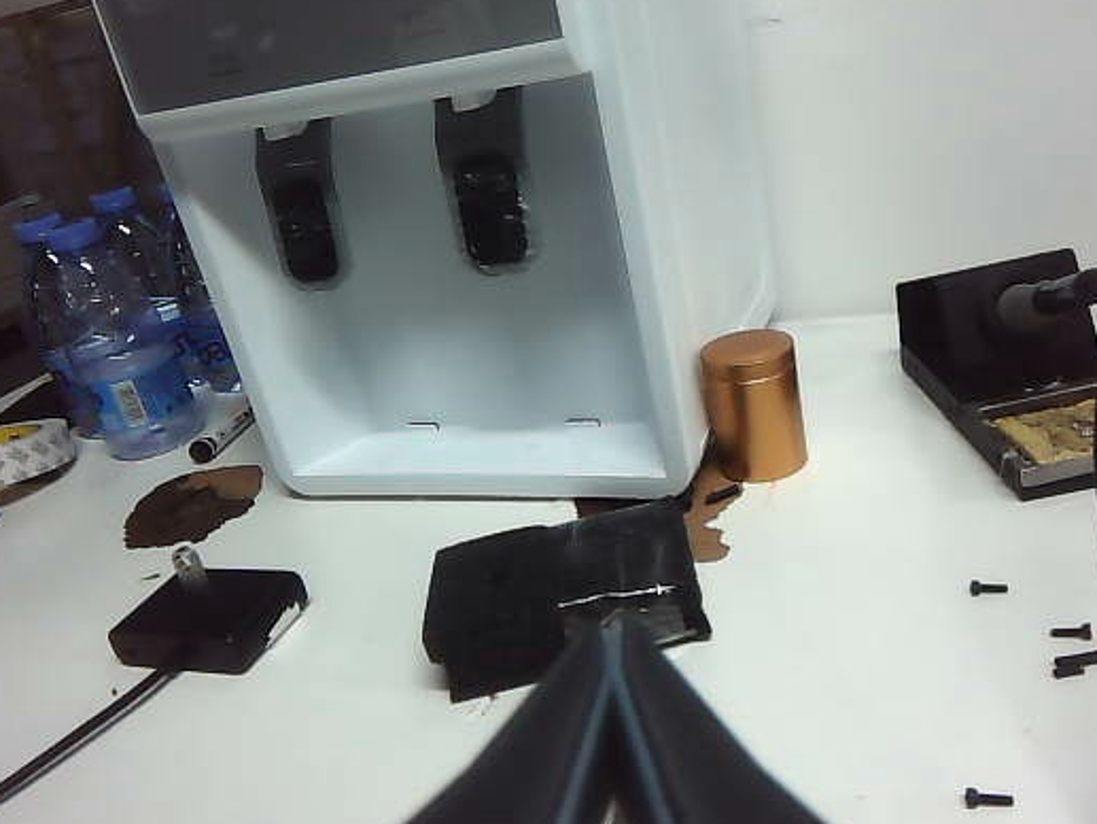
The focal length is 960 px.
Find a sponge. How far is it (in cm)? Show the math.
Location: (565, 595)
Edge pixels: (422, 632), (692, 565)
Apparent span = sqrt((692 - 422)^2 + (632 - 565)^2) = 278 px
Actual span ≈ 10.7 cm
Depth = focal length * actual span / apparent span = 960 * 10.7 / 278 = 36.9 cm
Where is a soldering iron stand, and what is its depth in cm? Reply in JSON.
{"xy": [1038, 383], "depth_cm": 46.2}
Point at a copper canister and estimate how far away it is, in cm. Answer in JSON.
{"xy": [752, 406], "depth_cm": 45.6}
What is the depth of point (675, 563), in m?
0.377
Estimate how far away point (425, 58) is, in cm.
39.6
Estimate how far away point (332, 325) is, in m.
0.536
